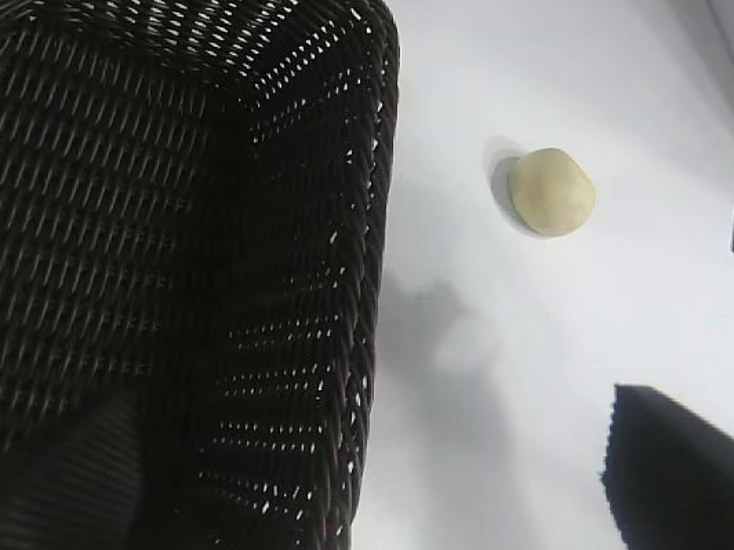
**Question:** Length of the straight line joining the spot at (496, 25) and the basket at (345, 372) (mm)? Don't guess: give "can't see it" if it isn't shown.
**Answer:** 495 mm

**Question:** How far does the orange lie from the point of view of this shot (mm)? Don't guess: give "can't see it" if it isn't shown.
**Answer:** can't see it

